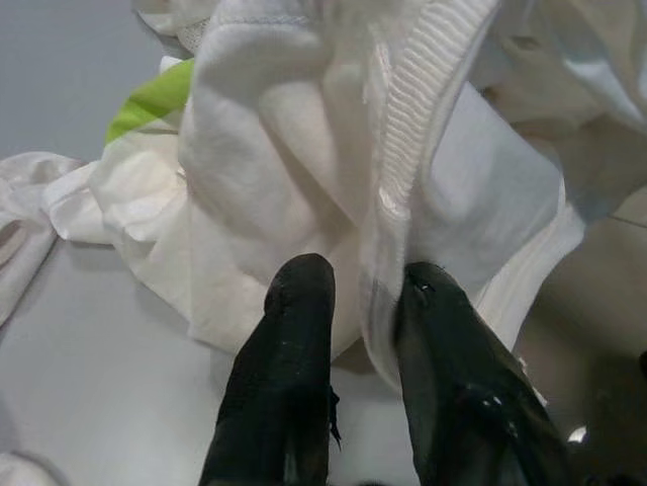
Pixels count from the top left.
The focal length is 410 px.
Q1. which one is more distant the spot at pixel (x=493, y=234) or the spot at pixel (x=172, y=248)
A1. the spot at pixel (x=172, y=248)

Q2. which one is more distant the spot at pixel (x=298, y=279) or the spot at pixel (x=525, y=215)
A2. the spot at pixel (x=525, y=215)

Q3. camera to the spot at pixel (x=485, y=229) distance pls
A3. roughly 0.105 m

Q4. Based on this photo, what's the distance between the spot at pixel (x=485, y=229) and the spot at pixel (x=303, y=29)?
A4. roughly 0.065 m

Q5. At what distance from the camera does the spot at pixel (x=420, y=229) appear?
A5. roughly 0.086 m

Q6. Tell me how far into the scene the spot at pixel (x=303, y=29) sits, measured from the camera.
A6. roughly 0.088 m

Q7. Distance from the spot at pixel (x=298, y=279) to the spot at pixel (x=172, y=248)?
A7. roughly 0.152 m

